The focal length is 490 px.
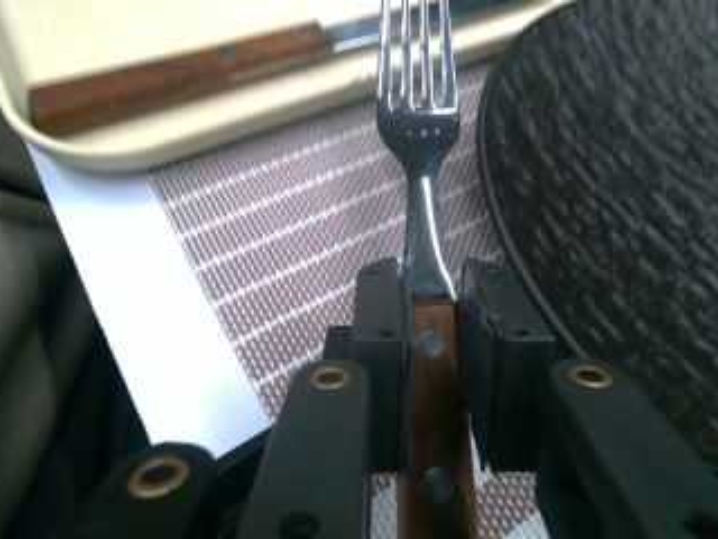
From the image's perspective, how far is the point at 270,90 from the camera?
0.17 m

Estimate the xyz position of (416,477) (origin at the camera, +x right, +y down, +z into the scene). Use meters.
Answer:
(0.010, 0.035, 0.081)

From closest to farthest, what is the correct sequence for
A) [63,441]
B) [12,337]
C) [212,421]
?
1. [212,421]
2. [12,337]
3. [63,441]

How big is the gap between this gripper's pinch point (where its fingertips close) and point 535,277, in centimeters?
2.8

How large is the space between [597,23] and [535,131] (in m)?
0.07

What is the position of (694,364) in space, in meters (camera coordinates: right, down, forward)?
(0.082, 0.023, 0.114)

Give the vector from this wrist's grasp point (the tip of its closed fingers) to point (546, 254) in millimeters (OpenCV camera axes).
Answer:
(32, -10, 10)

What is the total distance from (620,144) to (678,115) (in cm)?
3.2

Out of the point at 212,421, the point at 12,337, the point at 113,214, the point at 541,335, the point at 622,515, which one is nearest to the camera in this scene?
the point at 622,515

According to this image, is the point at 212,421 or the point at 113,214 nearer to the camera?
the point at 212,421

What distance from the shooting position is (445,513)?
0.08 metres

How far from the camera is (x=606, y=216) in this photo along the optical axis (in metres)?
0.14

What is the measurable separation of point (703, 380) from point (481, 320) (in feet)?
0.24

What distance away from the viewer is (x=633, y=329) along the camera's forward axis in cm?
11.7

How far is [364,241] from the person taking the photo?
0.15m

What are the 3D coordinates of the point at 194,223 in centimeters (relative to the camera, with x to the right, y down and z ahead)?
(-4.8, -1.4, 14.7)

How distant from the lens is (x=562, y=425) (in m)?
0.06

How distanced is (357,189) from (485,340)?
89 mm

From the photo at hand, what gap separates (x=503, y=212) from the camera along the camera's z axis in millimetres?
124

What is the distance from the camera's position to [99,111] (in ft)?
0.51

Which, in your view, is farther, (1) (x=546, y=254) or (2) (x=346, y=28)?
(2) (x=346, y=28)

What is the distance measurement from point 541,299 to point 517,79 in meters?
0.08

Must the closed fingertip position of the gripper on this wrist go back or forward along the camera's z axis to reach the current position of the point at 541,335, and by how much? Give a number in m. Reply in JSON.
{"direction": "back", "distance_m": 0.039}

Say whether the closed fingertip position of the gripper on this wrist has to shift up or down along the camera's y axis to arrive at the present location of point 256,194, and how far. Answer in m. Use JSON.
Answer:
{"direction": "up", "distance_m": 0.030}

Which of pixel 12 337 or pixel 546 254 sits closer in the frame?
pixel 546 254

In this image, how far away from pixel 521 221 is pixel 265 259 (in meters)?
0.07

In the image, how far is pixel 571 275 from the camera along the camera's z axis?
0.12 m
